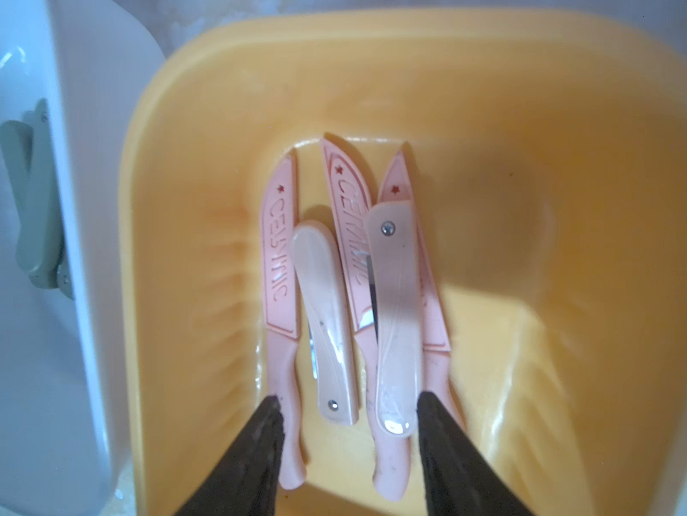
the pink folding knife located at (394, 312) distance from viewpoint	0.140 meters.
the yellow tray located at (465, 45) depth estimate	0.074 meters.
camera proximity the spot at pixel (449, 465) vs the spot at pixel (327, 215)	The spot at pixel (449, 465).
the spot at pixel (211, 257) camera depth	0.142 meters.
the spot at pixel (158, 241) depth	0.115 meters.
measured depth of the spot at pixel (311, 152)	0.144 meters.
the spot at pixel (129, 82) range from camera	0.121 meters.
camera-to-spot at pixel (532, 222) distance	0.124 meters.
